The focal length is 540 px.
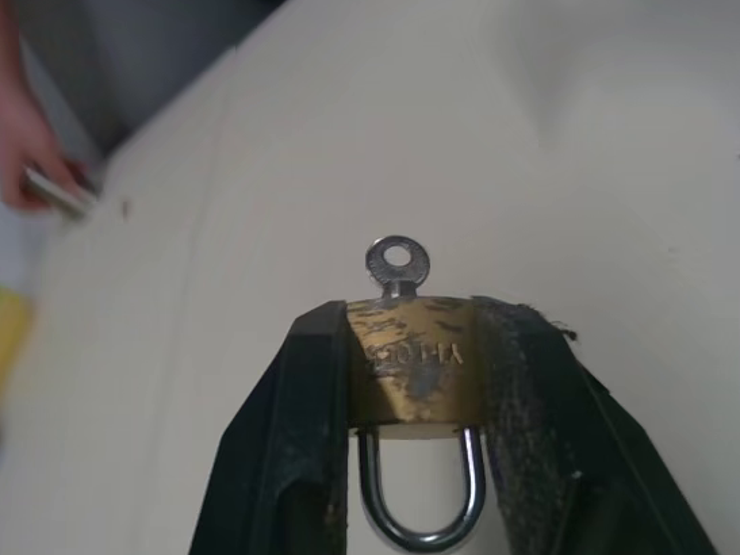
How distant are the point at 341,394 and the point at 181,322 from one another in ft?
0.949

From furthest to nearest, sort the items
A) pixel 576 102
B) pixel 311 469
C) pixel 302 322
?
pixel 576 102
pixel 302 322
pixel 311 469

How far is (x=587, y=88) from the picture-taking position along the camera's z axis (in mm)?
210

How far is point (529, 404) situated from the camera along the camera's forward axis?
6.9 cm

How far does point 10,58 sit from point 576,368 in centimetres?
59.5

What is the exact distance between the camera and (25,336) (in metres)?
0.527

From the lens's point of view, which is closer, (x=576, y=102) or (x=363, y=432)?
(x=363, y=432)

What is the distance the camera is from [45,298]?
0.539m

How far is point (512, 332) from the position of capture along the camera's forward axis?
0.078 m

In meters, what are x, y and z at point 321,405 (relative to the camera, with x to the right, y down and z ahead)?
(-0.006, 0.016, 0.067)

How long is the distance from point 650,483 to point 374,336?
0.044 meters

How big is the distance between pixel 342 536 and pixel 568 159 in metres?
0.174

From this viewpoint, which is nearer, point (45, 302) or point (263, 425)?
point (263, 425)

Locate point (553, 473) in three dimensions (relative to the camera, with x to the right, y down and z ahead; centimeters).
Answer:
(2.1, 2.3, 6.2)

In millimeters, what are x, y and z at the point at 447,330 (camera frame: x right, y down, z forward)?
(13, 9, 89)

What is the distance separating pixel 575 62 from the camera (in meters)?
0.219

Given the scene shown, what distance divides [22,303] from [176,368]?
0.327 meters

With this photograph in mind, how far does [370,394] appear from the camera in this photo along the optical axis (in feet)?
0.281

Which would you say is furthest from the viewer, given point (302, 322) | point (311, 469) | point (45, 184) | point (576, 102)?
point (45, 184)

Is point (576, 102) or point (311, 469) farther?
point (576, 102)

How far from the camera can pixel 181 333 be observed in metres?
0.329

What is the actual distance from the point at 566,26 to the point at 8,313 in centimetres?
55.2

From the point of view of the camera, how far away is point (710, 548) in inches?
2.19
